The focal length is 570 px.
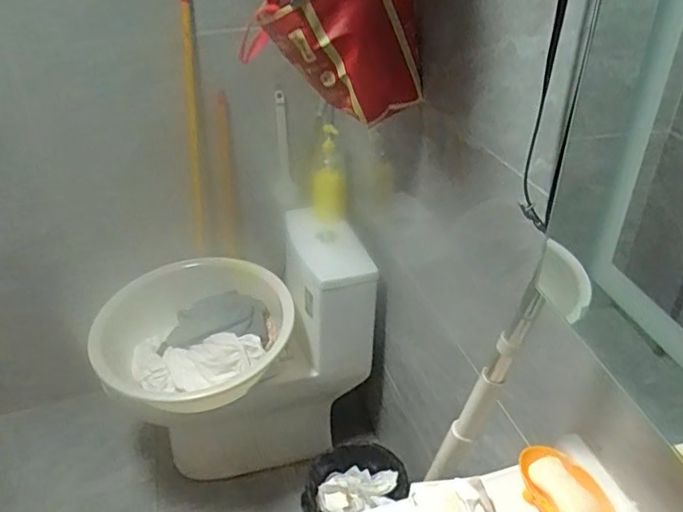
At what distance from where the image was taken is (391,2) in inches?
36.71

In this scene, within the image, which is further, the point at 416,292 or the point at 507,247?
the point at 416,292

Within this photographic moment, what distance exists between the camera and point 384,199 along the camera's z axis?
1505 millimetres

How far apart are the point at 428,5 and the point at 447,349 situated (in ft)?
2.15

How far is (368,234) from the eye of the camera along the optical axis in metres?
1.57

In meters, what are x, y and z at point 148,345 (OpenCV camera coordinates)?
(-0.482, 0.224, 1.427)

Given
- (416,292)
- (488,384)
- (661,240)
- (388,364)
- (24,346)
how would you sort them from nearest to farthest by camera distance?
1. (488,384)
2. (416,292)
3. (388,364)
4. (24,346)
5. (661,240)

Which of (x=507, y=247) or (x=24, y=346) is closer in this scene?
(x=507, y=247)

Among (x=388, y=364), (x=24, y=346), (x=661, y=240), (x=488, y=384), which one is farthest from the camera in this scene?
(x=661, y=240)

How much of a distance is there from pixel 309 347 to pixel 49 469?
87.8 cm

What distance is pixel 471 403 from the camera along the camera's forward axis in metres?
0.72

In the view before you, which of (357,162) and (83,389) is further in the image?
(83,389)

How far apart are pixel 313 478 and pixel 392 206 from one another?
27.50 inches

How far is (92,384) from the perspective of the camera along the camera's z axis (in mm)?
1763

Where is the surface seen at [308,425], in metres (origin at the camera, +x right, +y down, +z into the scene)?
(-0.090, 0.459, 1.548)

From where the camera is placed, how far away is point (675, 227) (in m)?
1.82

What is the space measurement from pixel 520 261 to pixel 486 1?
0.38 m

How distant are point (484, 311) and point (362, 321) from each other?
45.8 cm

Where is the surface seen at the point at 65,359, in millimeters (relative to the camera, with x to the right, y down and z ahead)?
(-853, 319, 1767)

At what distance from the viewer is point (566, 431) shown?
76.1 centimetres

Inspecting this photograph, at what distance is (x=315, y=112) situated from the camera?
1525 mm

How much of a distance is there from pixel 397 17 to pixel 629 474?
2.491 ft

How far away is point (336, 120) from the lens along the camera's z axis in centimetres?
144.9
